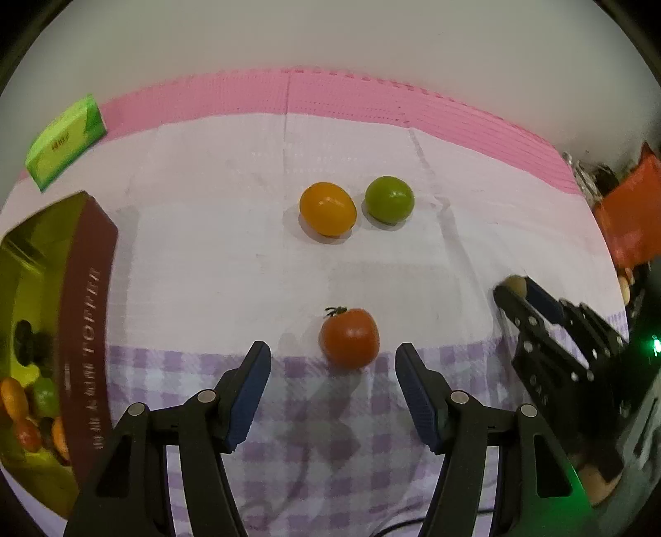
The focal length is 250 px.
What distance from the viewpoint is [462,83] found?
0.985ft

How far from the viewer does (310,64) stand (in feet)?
0.929

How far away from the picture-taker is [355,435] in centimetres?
12.5

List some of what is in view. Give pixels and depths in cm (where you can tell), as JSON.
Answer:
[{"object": "green fruit", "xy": [389, 199], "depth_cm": 16.4}, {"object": "orange fruit", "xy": [327, 209], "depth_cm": 15.1}, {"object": "green tissue pack", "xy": [64, 141]}, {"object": "pink mat", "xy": [372, 103], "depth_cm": 25.7}, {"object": "red tomato", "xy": [349, 338], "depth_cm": 12.0}, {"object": "gold tin", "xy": [89, 314]}]

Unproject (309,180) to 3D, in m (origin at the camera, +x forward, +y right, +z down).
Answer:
(0.191, -0.018, -0.078)

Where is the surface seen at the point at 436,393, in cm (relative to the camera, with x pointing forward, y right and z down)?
(7.6, 3.6, 4.0)

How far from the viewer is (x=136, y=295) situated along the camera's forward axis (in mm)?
136

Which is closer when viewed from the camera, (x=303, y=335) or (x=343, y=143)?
(x=303, y=335)

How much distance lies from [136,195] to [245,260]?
0.131m

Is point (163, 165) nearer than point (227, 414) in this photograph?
No

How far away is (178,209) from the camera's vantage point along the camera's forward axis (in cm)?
16.5

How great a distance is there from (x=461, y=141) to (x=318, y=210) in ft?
0.781

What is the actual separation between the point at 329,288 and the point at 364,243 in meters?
0.041

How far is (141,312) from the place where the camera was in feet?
0.433

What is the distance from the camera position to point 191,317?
0.450ft

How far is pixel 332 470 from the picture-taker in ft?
0.375

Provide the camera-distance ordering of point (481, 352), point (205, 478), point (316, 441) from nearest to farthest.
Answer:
point (205, 478), point (316, 441), point (481, 352)

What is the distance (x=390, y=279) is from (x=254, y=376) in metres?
0.108
